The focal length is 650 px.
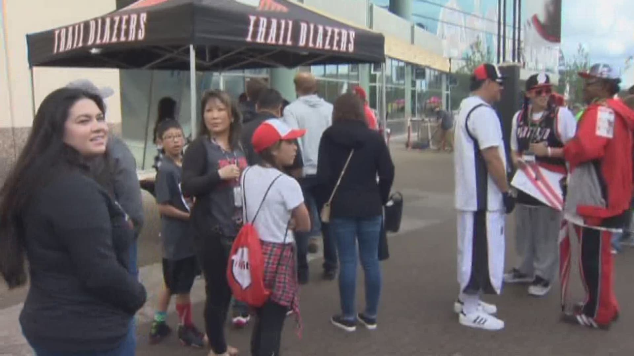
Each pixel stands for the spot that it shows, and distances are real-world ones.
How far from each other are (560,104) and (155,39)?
3.55 meters

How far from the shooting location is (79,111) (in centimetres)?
228

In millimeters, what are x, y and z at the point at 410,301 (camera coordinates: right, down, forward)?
(816, 1081, 5652)

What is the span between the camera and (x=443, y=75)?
37188 millimetres

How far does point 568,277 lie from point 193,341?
115 inches

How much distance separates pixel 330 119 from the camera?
20.7 ft

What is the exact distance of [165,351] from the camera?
177 inches

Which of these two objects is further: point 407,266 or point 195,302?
point 407,266

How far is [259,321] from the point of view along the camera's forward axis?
369cm

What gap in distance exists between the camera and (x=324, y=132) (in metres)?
4.74

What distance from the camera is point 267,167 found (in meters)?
3.58

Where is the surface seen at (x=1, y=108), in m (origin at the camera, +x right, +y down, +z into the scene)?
(-5.05, -1.11, 10.33)

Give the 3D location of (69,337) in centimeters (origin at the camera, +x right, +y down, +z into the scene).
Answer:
(-85, 55, 223)

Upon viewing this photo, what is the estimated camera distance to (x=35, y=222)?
2.16 m

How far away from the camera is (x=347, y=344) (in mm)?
4625

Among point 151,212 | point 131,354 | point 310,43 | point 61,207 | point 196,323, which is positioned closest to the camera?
point 61,207

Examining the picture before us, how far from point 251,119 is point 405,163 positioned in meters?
13.2

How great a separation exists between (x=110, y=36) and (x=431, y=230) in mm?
5046

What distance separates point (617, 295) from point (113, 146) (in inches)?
181

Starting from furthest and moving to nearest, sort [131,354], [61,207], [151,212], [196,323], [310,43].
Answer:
1. [151,212]
2. [310,43]
3. [196,323]
4. [131,354]
5. [61,207]

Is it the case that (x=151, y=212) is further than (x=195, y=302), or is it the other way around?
(x=151, y=212)

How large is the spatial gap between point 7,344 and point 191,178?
2.00 meters

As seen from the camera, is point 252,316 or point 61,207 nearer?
point 61,207
